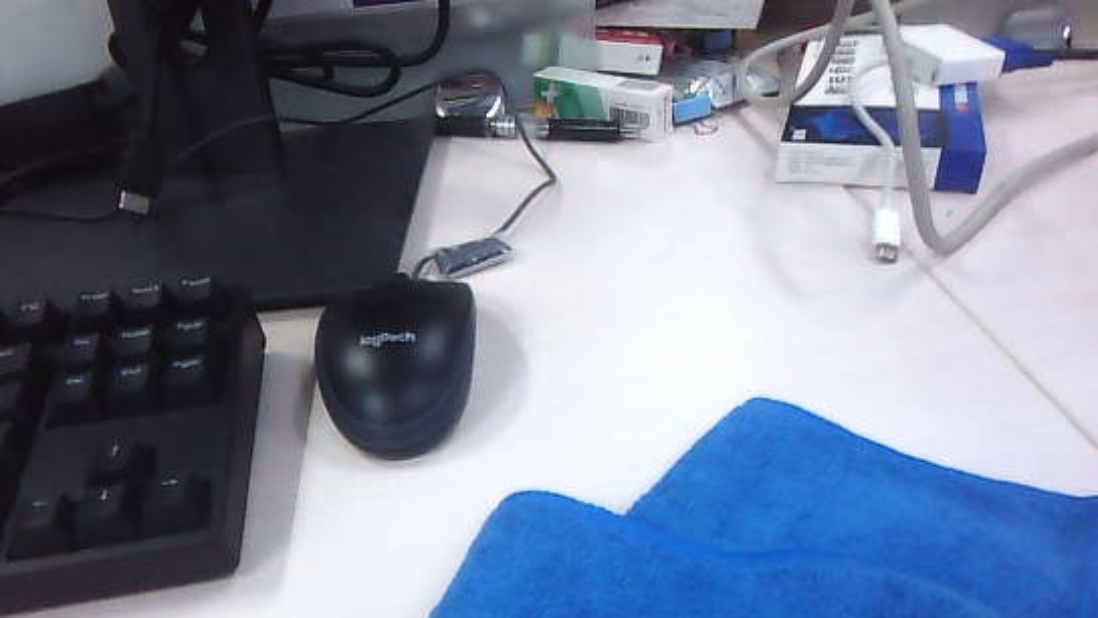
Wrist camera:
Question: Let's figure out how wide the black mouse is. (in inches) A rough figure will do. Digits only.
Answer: 2

